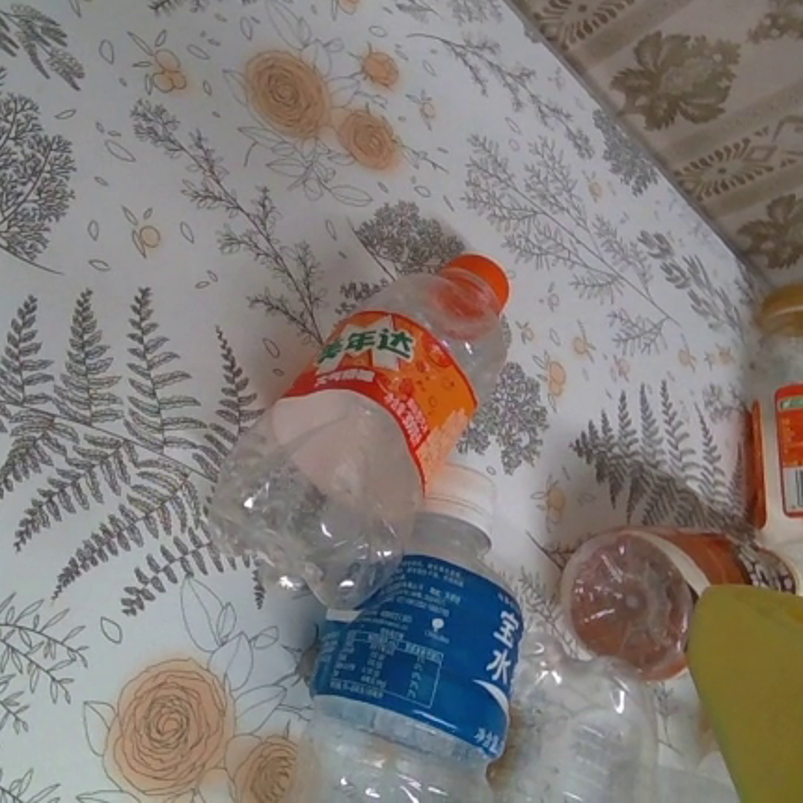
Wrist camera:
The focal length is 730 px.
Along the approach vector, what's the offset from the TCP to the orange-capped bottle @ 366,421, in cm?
11.2 centimetres
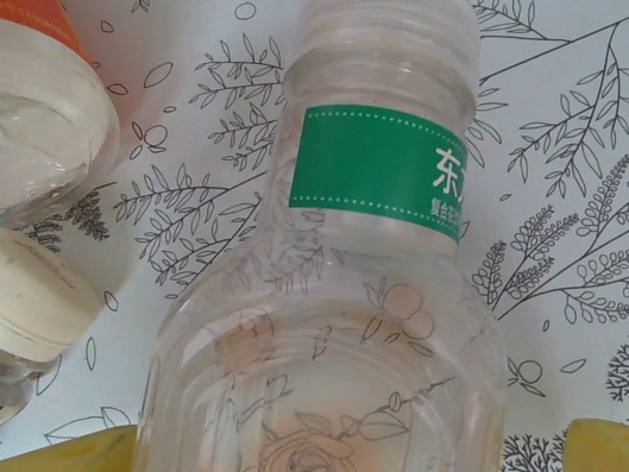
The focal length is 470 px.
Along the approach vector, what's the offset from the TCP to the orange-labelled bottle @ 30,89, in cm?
3.1 centimetres
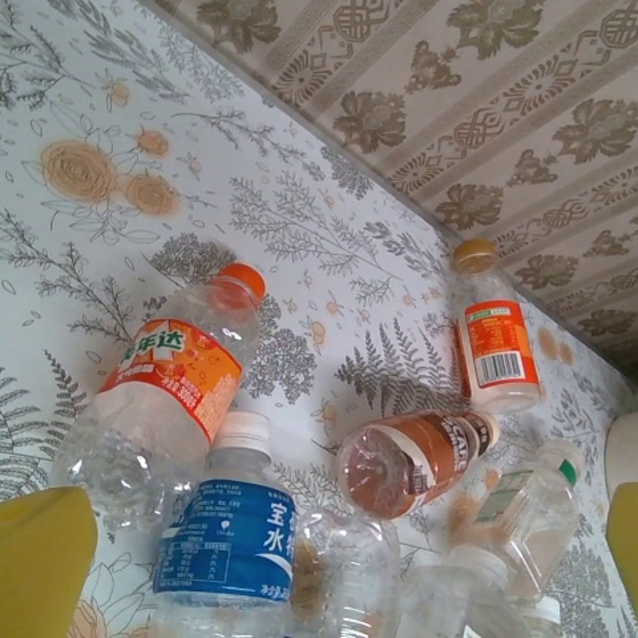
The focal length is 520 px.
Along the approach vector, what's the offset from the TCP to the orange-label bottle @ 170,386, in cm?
12.2 centimetres
